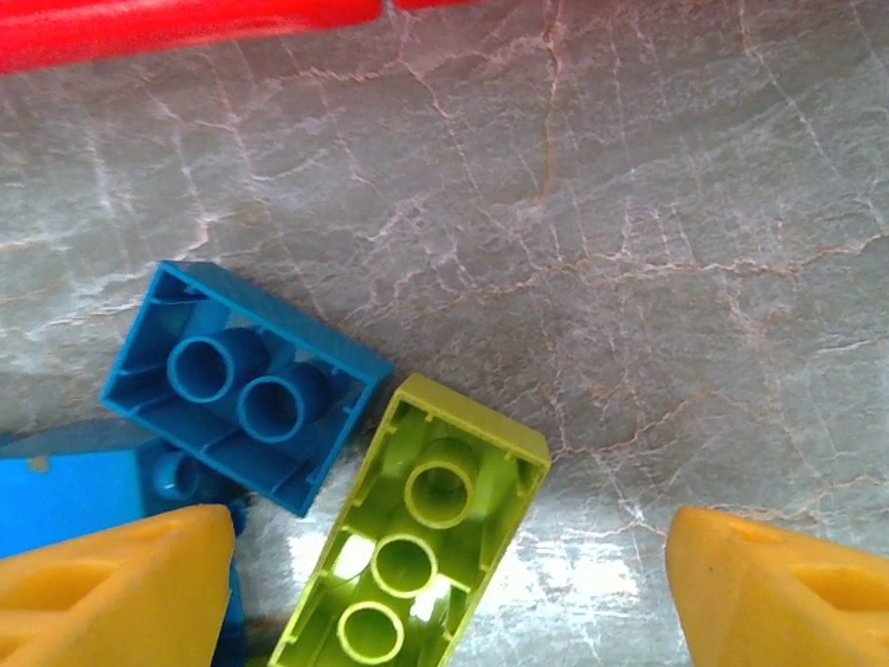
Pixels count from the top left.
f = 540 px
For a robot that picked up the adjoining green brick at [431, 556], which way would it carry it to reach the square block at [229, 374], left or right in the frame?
left
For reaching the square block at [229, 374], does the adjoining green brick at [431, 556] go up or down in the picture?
up
